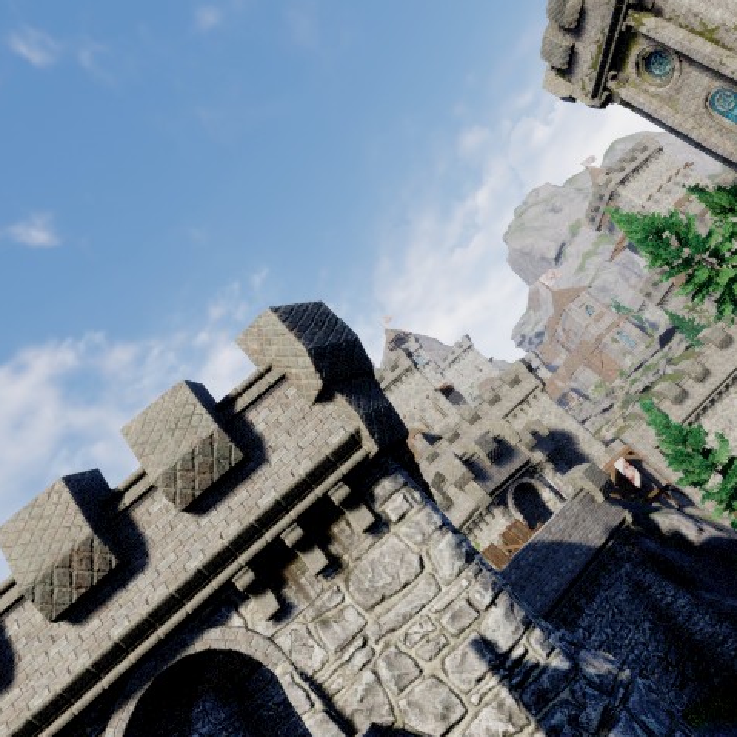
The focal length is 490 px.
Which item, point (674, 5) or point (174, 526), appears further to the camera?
point (674, 5)

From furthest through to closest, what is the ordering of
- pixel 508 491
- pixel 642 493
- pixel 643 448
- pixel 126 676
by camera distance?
pixel 642 493 → pixel 643 448 → pixel 508 491 → pixel 126 676

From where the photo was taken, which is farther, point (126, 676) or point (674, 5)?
point (674, 5)

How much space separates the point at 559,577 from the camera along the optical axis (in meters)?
22.6

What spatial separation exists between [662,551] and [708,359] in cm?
2684

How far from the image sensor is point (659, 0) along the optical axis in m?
22.2

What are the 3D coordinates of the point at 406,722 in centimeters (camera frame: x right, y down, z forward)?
(56, 514, 689)

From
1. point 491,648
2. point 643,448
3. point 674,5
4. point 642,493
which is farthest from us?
point 642,493

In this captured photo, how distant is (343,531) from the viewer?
810cm

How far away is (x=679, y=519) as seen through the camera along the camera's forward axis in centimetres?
2620

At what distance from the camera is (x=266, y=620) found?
25.0 ft

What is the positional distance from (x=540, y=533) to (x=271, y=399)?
65.5 ft

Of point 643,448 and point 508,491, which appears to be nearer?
point 508,491

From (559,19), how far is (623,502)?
26815 millimetres

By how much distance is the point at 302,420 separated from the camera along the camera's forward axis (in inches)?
334

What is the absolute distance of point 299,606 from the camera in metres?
7.77

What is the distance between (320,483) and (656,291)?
79.9m

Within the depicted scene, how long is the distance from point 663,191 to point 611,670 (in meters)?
83.0

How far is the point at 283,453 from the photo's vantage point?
27.3ft

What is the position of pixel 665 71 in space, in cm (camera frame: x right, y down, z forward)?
(1454, -1444, 2411)

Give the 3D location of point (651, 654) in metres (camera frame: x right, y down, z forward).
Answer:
(13.04, 13.21, 21.54)

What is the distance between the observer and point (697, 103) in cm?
2352

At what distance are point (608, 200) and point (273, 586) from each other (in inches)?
3323
